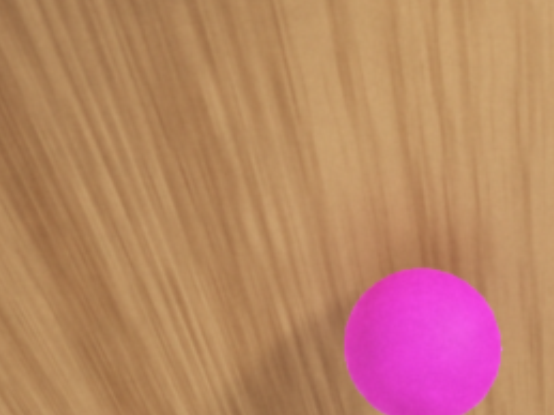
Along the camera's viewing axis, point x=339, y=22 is 0.193 m out.
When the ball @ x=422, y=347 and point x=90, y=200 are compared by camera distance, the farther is point x=90, y=200.
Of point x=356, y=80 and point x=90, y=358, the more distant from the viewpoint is point x=90, y=358.
